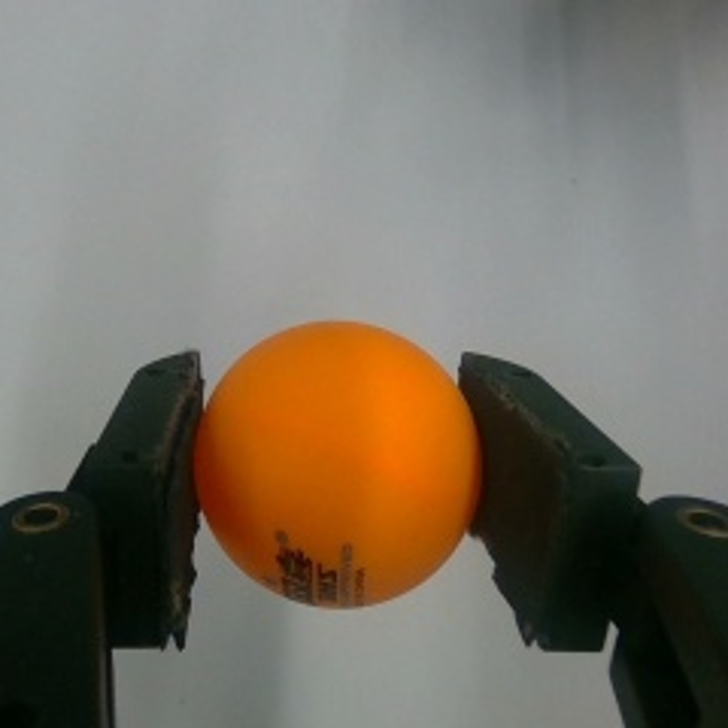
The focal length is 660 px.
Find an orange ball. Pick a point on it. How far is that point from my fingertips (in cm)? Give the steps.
Where the fingertips would meet: at (332, 402), depth ~ 11.2 cm
Orange ball: at (338, 462), depth ~ 7.1 cm
Ahead = object depth - fingertip depth = 7.1 - 11.2 = -4.1 cm
Right of the fingertips ~ -0.3 cm
Down from the fingertips ~ 0.4 cm
Total distance = sqrt(ahead**2 + right**2 + down**2) = sqrt((-4.1)**2 + (-0.3)**2 + 0.4**2) = 4.1 cm
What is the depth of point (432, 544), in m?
0.075
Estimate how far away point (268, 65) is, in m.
0.294
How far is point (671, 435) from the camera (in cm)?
21.4
